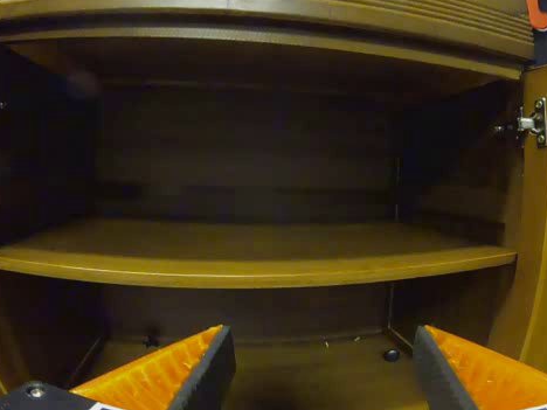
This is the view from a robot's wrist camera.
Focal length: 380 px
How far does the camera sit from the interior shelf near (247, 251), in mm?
The range from the camera to the interior shelf near (247, 251) is 373 mm.

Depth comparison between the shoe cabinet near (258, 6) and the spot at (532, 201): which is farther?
Of the shoe cabinet near (258, 6) and the spot at (532, 201), the one sitting further away is the spot at (532, 201).

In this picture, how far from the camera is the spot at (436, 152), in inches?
The camera is separated from the spot at (436, 152) by 18.8 in.

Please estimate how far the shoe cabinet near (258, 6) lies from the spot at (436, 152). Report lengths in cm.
The 3D distance between the shoe cabinet near (258, 6) and the spot at (436, 152) comes to 34.8 cm.

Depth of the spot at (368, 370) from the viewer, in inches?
The spot at (368, 370) has a depth from the camera of 20.7 in.

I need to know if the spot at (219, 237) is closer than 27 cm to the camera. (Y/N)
N.

